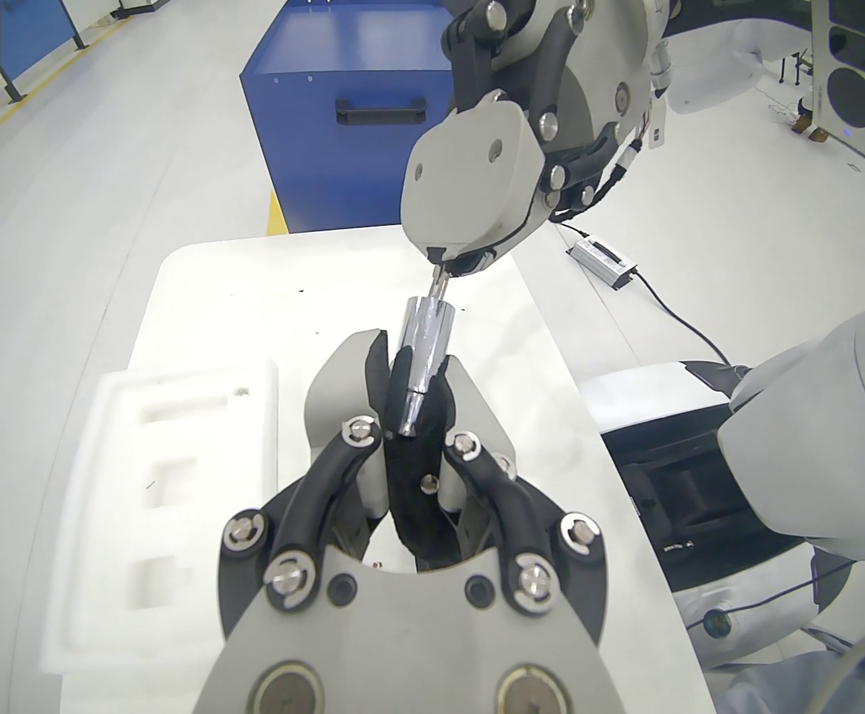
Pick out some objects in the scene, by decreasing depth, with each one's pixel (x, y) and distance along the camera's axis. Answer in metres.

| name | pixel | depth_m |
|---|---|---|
| silver power adapter | [607, 262] | 1.404 |
| blue metal cabinet | [340, 95] | 0.477 |
| white foam tray | [164, 460] | 0.336 |

